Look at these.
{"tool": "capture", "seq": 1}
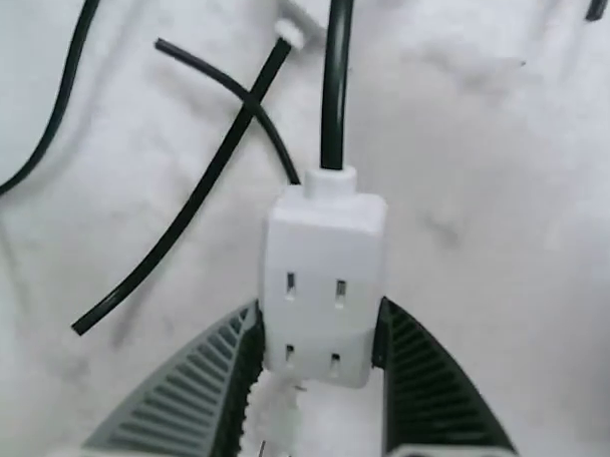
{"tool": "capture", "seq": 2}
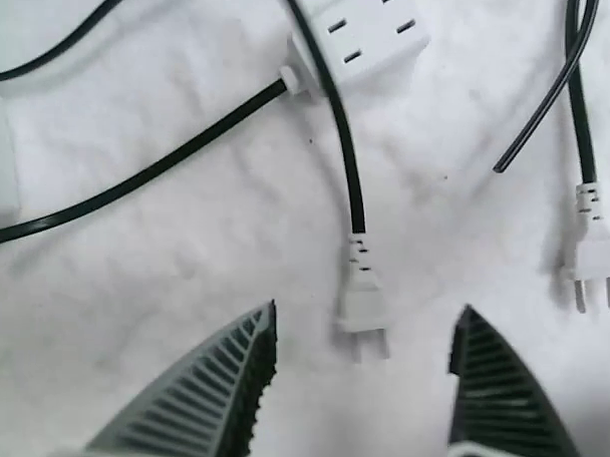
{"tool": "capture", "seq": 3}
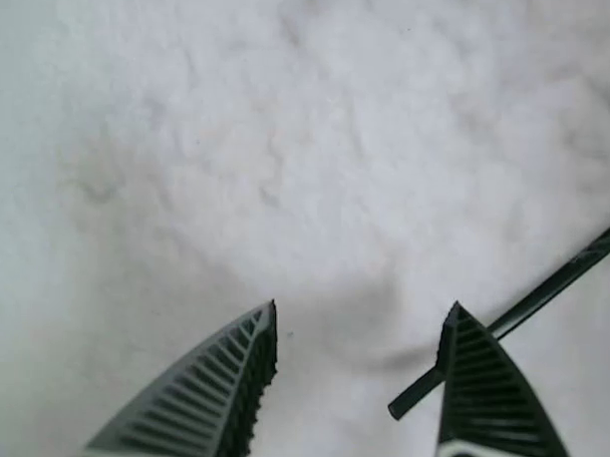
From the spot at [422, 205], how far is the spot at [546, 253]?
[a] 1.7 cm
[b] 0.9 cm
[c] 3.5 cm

[c]

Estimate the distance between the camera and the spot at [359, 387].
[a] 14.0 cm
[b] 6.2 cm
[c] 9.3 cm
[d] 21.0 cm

[a]

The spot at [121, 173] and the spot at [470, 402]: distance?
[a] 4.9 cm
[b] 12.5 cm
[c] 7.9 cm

[b]

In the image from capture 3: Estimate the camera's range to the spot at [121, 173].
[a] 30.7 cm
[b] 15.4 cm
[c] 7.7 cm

[b]

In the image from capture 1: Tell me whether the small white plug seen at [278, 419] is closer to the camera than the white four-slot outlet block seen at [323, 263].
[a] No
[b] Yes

[a]

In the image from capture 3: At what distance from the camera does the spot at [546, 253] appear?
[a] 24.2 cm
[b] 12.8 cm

[b]

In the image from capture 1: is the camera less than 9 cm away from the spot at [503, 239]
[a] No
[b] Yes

[a]

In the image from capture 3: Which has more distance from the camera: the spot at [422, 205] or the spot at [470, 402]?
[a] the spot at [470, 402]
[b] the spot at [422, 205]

[b]

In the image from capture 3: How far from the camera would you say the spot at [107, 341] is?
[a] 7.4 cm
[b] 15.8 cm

[b]

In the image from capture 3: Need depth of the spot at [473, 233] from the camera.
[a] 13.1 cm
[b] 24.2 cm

[a]

